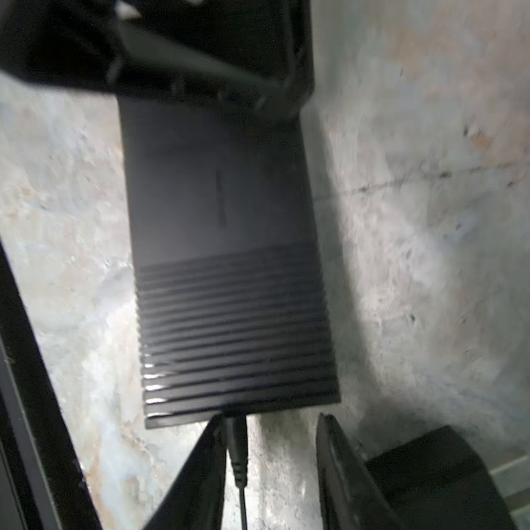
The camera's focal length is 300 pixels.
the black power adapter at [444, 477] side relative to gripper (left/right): Right.
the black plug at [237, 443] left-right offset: 10mm left.
